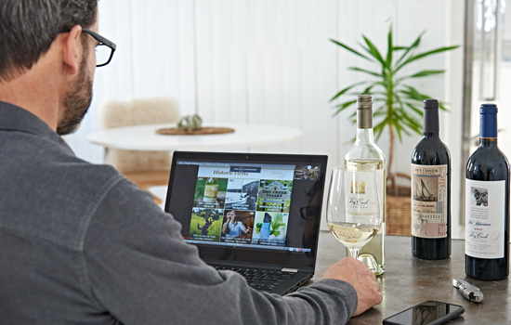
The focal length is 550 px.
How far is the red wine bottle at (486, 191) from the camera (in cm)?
97.1
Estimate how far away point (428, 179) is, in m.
1.101
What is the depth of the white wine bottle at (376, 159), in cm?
108.0
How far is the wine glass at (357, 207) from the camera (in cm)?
98.8
